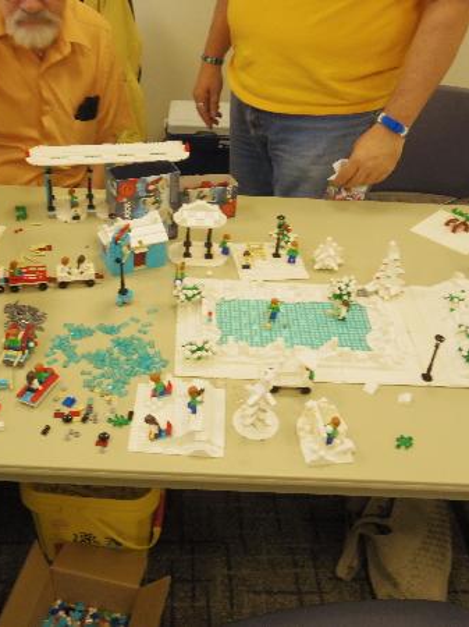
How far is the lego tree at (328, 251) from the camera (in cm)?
123.0
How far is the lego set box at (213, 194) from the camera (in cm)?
134.5
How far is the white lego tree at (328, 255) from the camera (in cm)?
123.0
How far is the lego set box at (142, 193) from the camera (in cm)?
124.0
